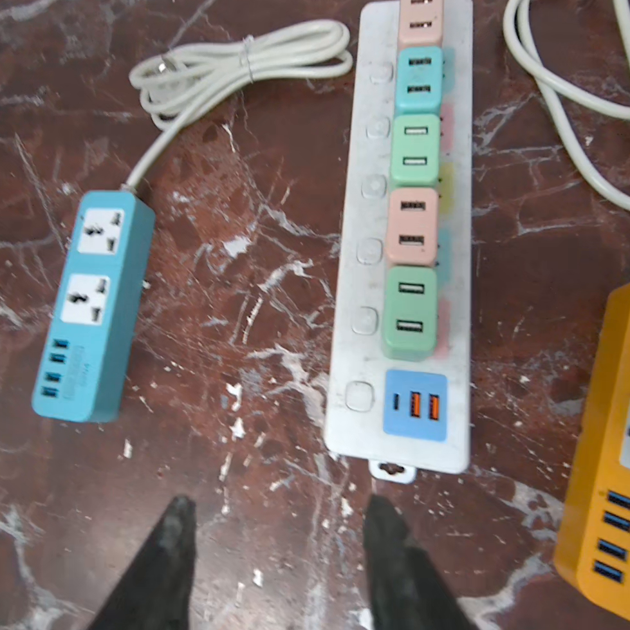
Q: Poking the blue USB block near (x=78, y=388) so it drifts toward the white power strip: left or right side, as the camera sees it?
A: Left
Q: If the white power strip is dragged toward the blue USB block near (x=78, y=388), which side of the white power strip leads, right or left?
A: Left
